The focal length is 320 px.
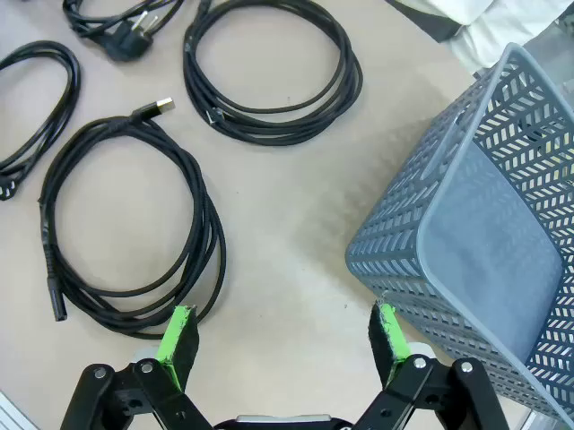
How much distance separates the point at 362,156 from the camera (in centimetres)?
28.5

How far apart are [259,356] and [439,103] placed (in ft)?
1.020

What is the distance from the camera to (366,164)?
0.284m

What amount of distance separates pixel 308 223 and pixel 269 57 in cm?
16.1

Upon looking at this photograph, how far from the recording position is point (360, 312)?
0.870 feet

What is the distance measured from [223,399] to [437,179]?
226 millimetres

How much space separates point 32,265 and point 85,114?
14.1 cm

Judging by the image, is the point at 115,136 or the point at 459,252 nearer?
the point at 115,136

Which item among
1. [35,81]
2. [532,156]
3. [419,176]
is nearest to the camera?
[419,176]

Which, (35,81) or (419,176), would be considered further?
(35,81)

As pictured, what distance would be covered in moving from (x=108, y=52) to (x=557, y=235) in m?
0.542

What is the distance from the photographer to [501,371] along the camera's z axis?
0.180 meters

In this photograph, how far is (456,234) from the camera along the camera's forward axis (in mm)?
291

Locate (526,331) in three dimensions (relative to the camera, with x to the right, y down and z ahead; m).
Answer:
(0.289, 0.133, 0.298)

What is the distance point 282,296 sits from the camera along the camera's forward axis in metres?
0.255

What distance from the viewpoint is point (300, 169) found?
10.70 inches

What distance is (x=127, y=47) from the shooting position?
0.754 ft

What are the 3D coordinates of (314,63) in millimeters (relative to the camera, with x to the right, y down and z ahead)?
(27, -154, 289)

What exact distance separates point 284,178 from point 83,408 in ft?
0.741

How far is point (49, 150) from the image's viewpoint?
0.231 meters

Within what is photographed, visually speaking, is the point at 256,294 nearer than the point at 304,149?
Yes

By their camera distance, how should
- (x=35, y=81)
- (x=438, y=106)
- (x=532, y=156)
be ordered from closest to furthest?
(x=35, y=81) < (x=532, y=156) < (x=438, y=106)

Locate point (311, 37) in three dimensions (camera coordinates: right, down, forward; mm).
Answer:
(25, -188, 294)
